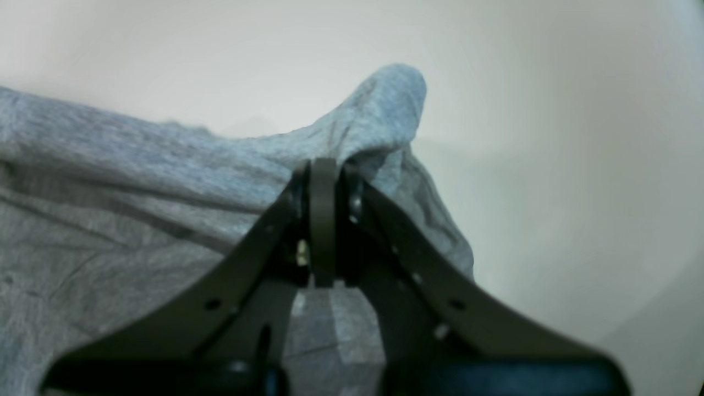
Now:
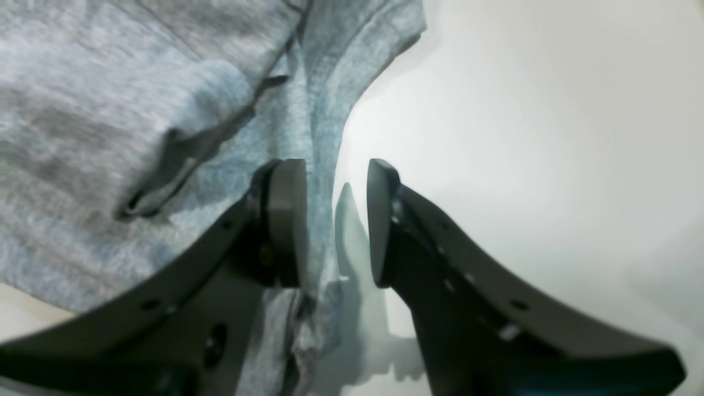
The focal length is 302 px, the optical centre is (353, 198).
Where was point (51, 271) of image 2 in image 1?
out of view
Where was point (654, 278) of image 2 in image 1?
out of view
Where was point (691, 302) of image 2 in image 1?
out of view
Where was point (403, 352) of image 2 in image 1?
out of view
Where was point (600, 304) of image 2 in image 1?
out of view
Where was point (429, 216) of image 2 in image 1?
on the gripper
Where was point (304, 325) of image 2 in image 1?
out of view
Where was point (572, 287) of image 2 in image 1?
out of view
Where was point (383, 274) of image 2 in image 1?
on the gripper
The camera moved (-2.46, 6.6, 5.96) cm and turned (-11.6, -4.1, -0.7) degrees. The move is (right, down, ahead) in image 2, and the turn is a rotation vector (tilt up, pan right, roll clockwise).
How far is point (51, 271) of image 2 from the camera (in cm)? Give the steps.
Same point in image 1: out of view, so can't triangulate
Estimated depth ≈ 12.2 cm
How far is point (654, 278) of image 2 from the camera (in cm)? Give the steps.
Same point in image 1: out of view, so can't triangulate
Estimated depth ≈ 16.5 cm
